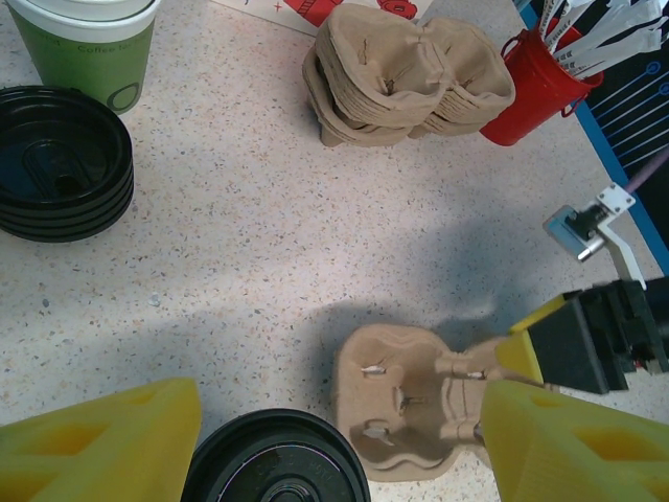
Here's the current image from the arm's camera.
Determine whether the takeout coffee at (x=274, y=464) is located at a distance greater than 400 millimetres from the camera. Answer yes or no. No.
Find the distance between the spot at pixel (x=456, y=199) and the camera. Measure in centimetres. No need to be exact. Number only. 45
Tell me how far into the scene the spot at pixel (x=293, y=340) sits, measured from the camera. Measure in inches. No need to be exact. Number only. 12
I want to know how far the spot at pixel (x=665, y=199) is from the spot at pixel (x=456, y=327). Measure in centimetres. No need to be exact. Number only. 47
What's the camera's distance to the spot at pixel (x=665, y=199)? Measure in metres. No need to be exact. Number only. 0.61
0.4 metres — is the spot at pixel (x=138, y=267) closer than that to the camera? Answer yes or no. Yes.
